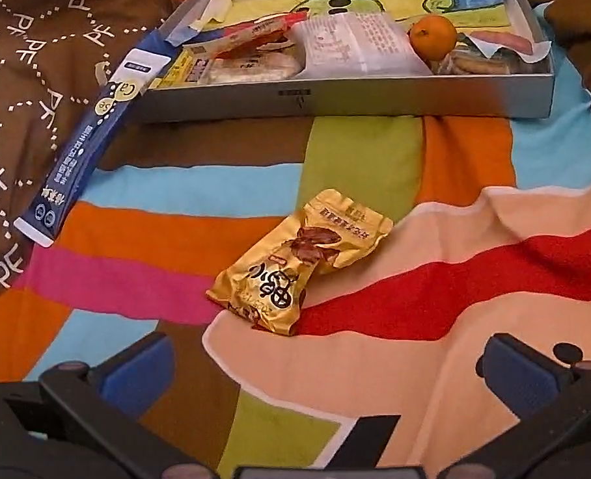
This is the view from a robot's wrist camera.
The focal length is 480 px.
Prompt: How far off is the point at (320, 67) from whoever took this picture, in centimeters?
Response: around 32.5cm

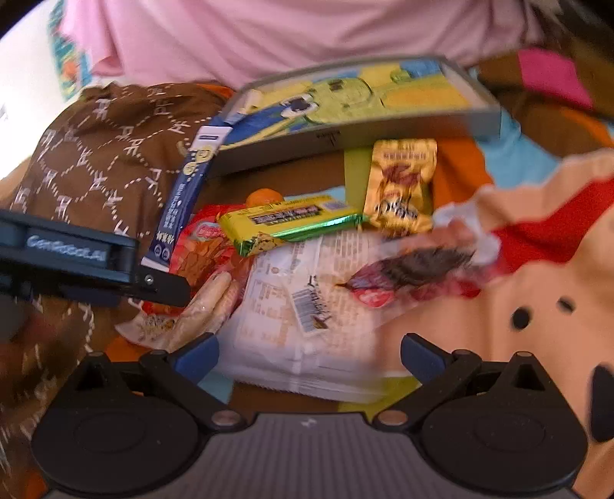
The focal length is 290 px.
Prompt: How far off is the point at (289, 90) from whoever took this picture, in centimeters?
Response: around 42.2cm

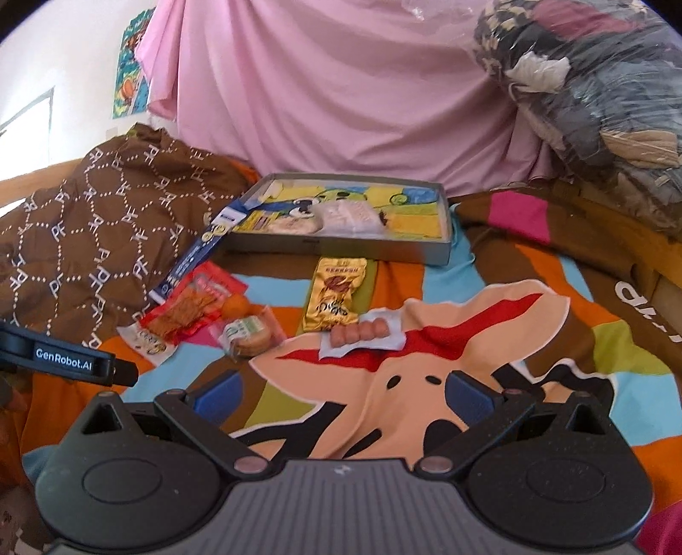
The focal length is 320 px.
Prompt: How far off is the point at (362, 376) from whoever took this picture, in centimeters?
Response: around 28.8cm

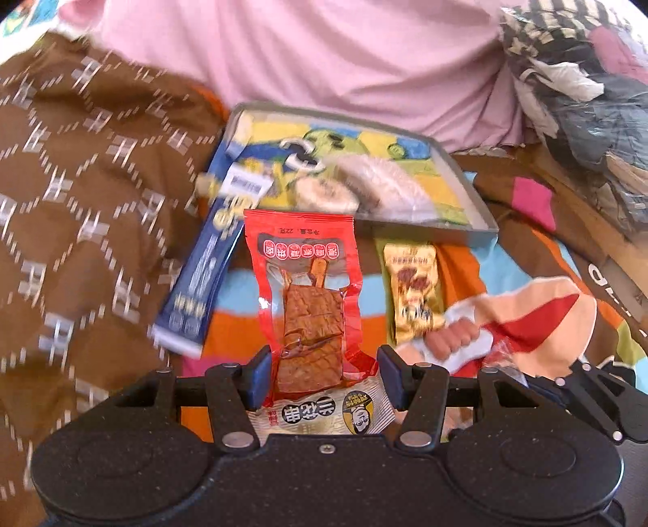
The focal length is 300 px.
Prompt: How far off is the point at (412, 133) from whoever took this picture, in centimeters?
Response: around 48.3cm

